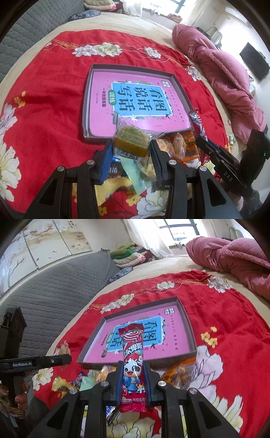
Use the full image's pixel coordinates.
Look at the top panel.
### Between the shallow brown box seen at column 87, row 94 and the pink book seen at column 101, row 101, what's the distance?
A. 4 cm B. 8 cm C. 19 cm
A

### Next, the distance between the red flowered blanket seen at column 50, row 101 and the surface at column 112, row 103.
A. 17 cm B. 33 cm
A

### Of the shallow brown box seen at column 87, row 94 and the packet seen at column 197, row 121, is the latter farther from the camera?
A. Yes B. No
B

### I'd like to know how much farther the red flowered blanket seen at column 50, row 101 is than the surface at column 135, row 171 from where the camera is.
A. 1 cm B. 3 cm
B

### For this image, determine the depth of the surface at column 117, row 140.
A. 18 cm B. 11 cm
B

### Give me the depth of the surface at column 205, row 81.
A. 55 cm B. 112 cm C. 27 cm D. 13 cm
A

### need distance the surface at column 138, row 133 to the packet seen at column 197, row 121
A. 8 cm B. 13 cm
B

